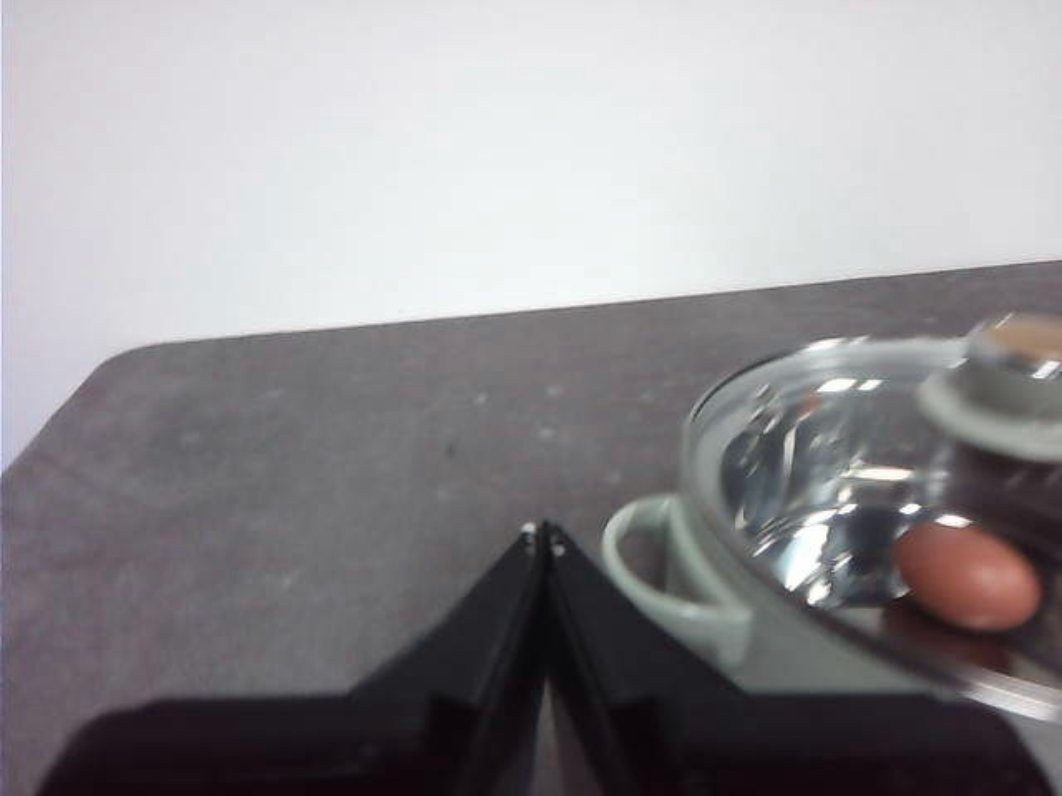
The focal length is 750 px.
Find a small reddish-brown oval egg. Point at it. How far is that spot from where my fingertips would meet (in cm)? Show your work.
Where the fingertips would meet: pixel (543, 551), depth ≈ 13.3 cm
Small reddish-brown oval egg: pixel (971, 574), depth ≈ 33.8 cm
Forward = object depth − fingertip depth = 33.8 − 13.3 = 20.5 cm
Right of the fingertips ≈ 19.1 cm
Down from the fingertips ≈ 5.2 cm
Total distance = √(forward² + right² + down²) = √(20.5² + 19.1² + 5.2²) = 28.5 cm
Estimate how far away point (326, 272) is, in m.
0.757
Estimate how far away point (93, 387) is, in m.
0.689
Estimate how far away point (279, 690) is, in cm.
37.8
